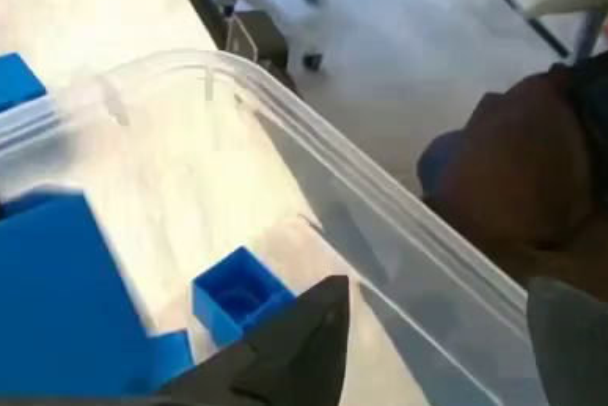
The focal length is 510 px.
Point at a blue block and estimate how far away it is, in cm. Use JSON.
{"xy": [241, 293], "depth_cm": 24.7}
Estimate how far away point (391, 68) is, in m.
1.744
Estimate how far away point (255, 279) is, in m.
0.249
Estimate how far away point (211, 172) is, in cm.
34.7
